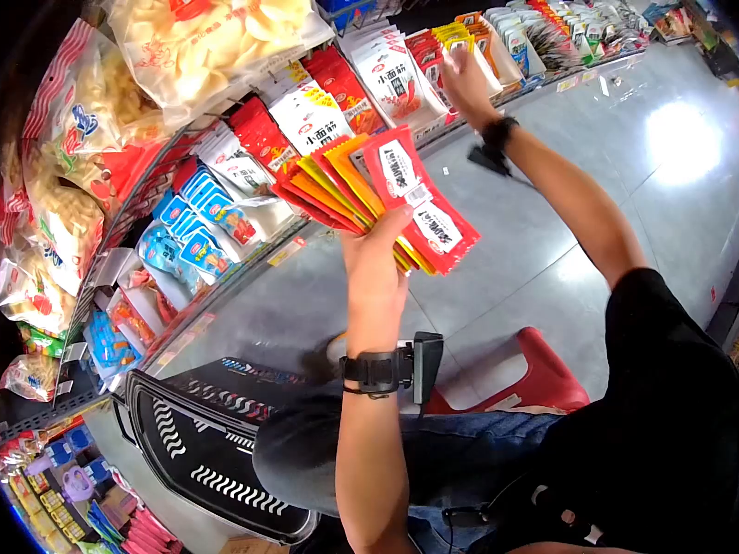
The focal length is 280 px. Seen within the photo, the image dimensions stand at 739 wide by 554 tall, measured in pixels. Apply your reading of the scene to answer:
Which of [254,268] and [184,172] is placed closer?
[184,172]

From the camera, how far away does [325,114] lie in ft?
1.358

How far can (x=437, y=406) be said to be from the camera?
0.580 m

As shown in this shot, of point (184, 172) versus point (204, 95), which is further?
point (184, 172)

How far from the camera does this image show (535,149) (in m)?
0.269

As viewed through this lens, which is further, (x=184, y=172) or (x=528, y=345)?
(x=528, y=345)

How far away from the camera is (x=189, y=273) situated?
59.0 cm

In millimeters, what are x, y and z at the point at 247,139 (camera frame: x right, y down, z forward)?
(-224, -249, 436)

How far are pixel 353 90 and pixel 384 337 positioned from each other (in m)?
0.457

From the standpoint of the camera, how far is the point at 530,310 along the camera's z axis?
68.8 cm

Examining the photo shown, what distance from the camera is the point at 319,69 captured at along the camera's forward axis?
16.37 inches

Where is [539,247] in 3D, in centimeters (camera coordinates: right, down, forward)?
(46.0, -8.2, 66.7)

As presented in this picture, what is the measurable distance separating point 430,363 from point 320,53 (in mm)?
541

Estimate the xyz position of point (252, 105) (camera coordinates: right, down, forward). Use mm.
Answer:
(-218, -315, 417)

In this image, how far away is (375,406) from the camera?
0.233 m

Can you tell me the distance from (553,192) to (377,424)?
326 millimetres

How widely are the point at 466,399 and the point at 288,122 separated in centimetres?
78.5

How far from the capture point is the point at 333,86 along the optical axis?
44.1cm

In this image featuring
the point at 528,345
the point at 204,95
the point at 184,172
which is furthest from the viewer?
the point at 528,345

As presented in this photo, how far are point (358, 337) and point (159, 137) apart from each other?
29.2 cm

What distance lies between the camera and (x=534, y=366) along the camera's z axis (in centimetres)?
51.8

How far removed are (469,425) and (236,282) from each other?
563mm

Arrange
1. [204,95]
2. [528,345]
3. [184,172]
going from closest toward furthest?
[204,95] → [184,172] → [528,345]
